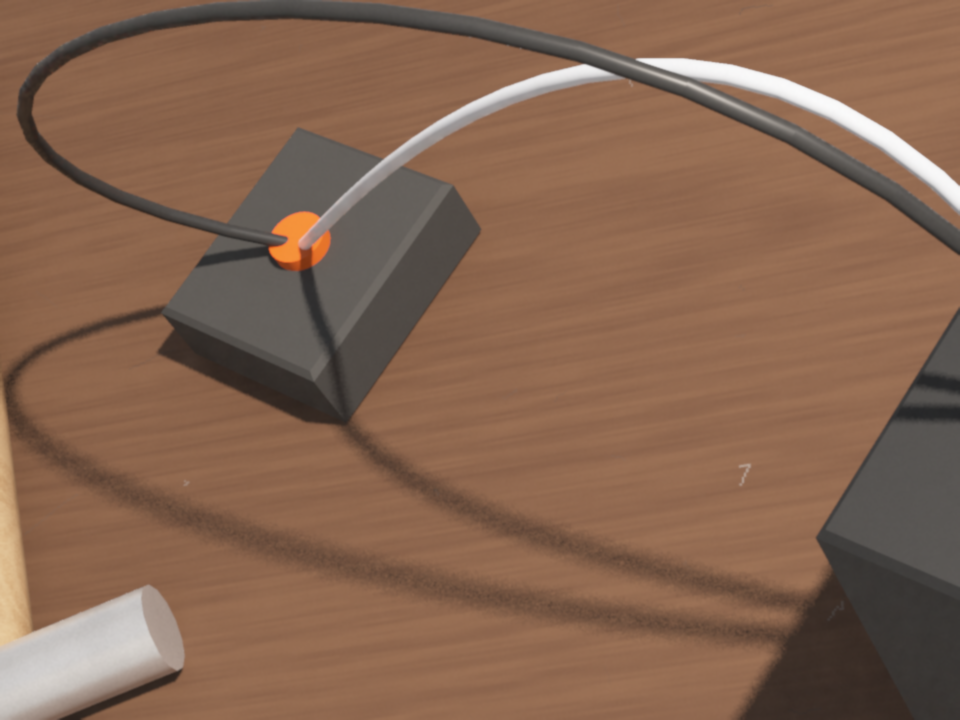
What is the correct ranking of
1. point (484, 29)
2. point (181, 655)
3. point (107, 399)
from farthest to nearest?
point (107, 399)
point (181, 655)
point (484, 29)

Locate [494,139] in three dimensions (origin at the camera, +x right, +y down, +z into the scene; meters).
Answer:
(0.005, -0.071, 0.805)

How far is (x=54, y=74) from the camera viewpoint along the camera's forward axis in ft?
2.949

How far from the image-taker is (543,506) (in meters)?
0.722

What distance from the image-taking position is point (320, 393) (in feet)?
2.462

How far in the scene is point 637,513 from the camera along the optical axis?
0.709 metres

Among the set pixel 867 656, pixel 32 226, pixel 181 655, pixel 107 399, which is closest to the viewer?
pixel 867 656

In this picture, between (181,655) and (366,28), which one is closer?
(181,655)

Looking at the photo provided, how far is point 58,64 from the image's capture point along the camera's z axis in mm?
597

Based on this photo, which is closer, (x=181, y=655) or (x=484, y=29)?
(x=484, y=29)

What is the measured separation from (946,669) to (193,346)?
0.307 m

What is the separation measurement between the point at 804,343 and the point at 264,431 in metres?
0.172

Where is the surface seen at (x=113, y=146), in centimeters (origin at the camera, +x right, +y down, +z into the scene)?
(-12.7, -7.4, 86.8)

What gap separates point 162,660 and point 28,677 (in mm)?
40

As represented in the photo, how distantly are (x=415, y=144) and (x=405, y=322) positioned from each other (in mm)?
173

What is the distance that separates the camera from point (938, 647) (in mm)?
561

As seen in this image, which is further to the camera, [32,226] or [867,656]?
[32,226]

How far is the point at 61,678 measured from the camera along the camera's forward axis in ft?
2.375

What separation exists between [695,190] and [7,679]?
253 millimetres

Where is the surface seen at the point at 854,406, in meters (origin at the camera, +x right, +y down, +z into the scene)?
(0.105, 0.013, 0.701)

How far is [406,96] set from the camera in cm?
82.9

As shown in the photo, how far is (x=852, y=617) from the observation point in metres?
0.667

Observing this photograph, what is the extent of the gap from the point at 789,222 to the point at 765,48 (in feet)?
0.227
